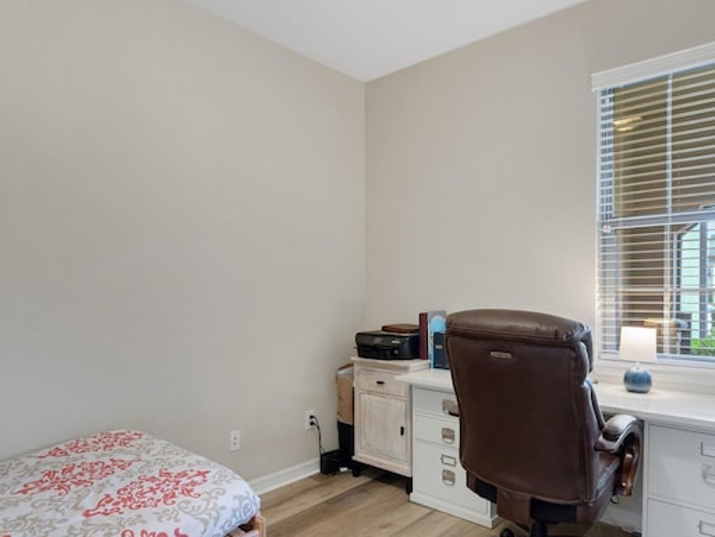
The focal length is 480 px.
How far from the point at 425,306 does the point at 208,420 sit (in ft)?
5.23

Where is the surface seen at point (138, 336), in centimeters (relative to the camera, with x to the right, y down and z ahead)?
(-110, 35, 235)

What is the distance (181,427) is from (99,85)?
175 centimetres

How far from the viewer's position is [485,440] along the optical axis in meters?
1.84

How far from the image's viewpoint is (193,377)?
8.39ft

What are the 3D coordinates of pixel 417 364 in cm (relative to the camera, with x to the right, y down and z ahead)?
(36, 59, 288)

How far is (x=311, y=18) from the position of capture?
2.80 metres

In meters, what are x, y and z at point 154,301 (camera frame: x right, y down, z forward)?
(-1.05, 0.17, 2.41)

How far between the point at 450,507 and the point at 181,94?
105 inches

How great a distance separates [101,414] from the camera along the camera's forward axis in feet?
7.25

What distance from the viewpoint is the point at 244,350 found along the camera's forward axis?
281 centimetres

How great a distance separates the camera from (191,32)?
8.61ft

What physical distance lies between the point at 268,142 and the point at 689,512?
9.16ft

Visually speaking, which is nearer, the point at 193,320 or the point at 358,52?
the point at 193,320

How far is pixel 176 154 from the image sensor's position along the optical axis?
99.9 inches

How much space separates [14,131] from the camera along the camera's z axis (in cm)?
200

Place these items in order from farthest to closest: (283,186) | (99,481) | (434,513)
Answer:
1. (283,186)
2. (434,513)
3. (99,481)

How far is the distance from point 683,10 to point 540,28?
2.30 ft

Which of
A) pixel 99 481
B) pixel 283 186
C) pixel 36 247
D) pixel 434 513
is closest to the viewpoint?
pixel 99 481

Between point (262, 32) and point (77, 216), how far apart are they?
1.58 m

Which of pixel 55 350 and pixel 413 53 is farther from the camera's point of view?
pixel 413 53

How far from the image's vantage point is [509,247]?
115 inches
